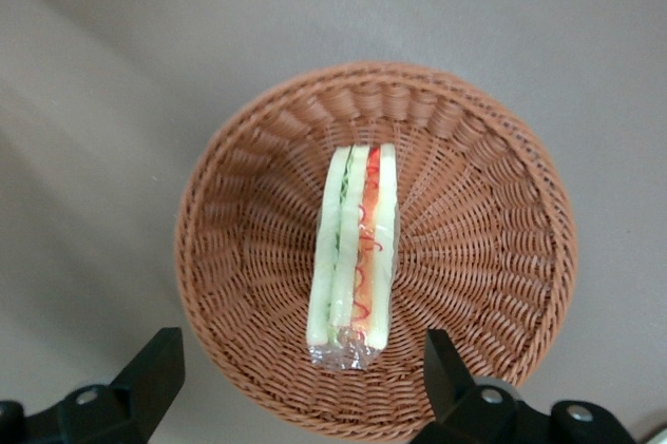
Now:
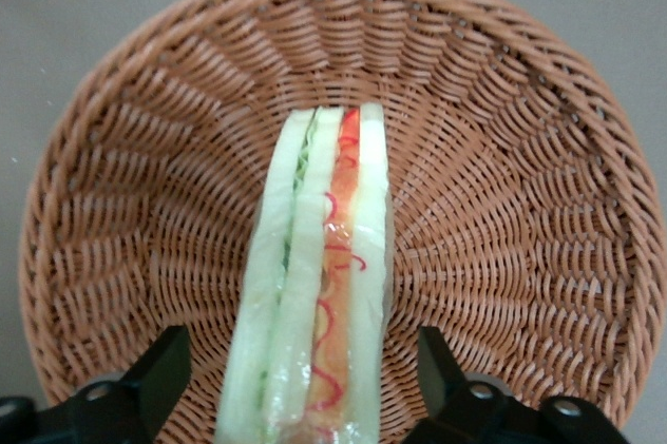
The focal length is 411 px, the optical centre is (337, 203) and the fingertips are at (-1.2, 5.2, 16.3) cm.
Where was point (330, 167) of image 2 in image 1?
[362, 188]
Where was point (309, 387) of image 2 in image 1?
[352, 310]
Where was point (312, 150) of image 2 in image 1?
[350, 176]
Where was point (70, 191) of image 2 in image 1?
[203, 202]
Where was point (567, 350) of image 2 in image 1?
[519, 302]
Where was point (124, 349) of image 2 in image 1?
[230, 300]
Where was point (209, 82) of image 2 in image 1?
[284, 132]
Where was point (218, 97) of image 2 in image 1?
[288, 139]
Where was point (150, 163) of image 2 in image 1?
[245, 182]
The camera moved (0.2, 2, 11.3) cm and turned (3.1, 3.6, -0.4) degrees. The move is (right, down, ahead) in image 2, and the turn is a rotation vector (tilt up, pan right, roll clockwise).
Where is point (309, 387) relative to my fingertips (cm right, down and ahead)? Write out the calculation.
Same point in image 1: (352, 310)
Lens distortion: small
Without the rotation = (352, 310) rotated by (-3.1, -3.6, 0.4) degrees = (325, 334)
Parallax in y = 334 - 387 = -53 px
Pixels from centre = 334 - 203 = 131 px
Depth = (focal length × move down - pixels from centre × move ahead) / parallax = (411 × 2 - 131 × 11.3) / (-53) = (822 - 1480.3) / (-53) = -658.3 / (-53) = 12.4 cm
Right of the camera = (x - centre x) × depth / focal length = (309 - 337) × 12.4 / 411 = -0.8 cm
Down from the camera = (y - centre y) × depth / focal length = (387 - 203) × 12.4 / 411 = 5.6 cm
From the fingertips = (right, down, depth) - fingertips = (-0.8, 5.6, 12.4) - (-1.2, 5.2, 16.3) = (0.4, 0.4, -3.9) cm
Would closing now pinch that exact spot? maybe
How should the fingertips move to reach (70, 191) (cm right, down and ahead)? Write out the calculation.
Same point in image 1: (203, 202)
Lens distortion: small
Without the rotation = (203, 202) rotated by (-3.1, -3.6, 0.4) degrees = (174, 223)
Parallax in x = 174 - 70 = 104 px
Pixels from centre = 174 - 337 = -163 px
Depth = (focal length × move right - pixels from centre × move ahead) / parallax = (411 × 0.2 - (-163) × 11.3) / 104 = (82.2 - (-1841.9)) / 104 = 1924.1 / 104 = 18.5 cm
Right of the camera ≈ -12.2 cm
Down from the camera ≈ -0.6 cm
From the fingertips = (right, down, depth) - fingertips = (-12.2, -0.6, 18.5) - (-1.2, 5.2, 16.3) = (-11.0, -5.8, 2.2) cm
Would closing now pinch that exact spot? no
